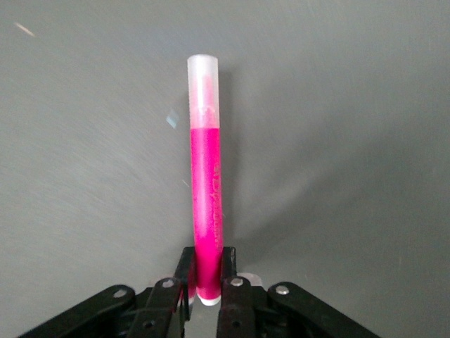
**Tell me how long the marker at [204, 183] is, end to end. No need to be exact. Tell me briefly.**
129 millimetres, roughly.

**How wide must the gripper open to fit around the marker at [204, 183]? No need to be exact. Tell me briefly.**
Something like 15 millimetres.

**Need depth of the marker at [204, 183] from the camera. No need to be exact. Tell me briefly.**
Roughly 137 millimetres from the viewpoint.

